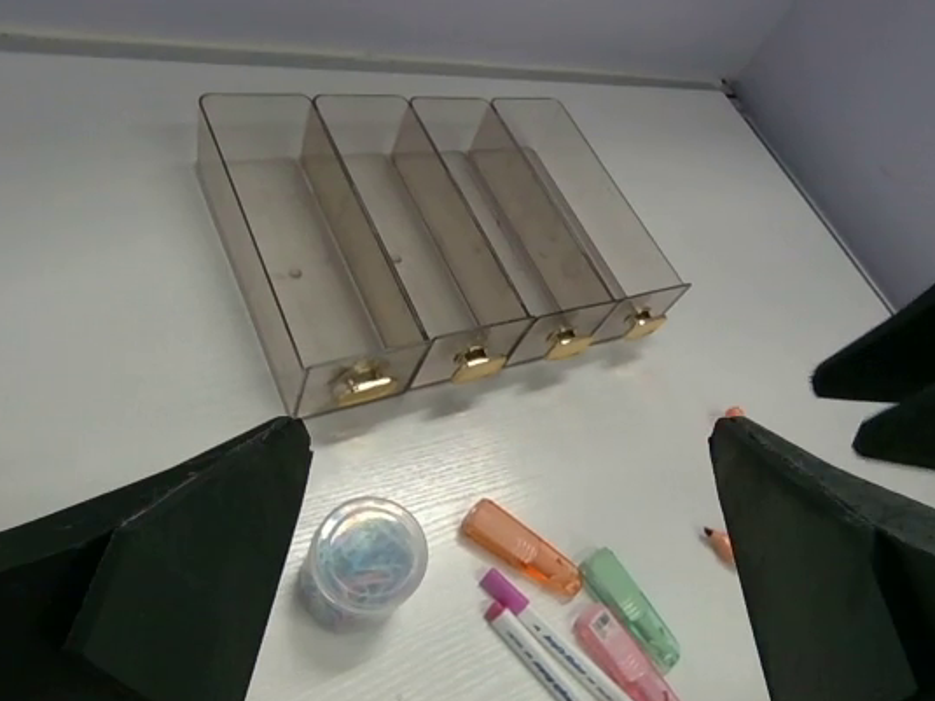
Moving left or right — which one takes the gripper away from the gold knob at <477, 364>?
right
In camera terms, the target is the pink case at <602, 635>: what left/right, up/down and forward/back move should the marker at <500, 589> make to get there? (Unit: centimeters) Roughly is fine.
right by 6 cm; down by 3 cm; forward by 1 cm
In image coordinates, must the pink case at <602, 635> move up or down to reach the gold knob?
up
